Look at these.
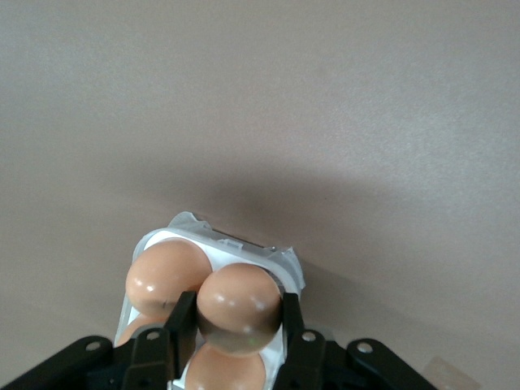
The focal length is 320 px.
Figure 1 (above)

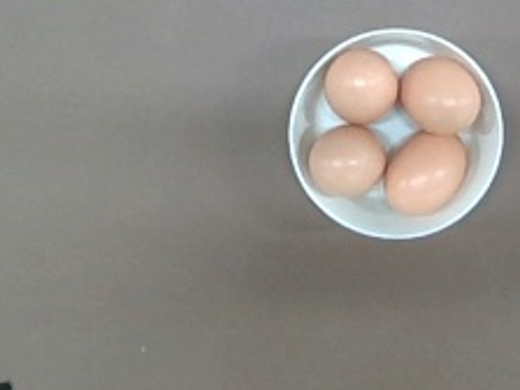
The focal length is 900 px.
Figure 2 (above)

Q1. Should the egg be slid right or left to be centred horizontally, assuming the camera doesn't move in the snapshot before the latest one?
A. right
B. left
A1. A. right

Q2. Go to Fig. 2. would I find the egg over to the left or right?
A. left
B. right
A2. B. right

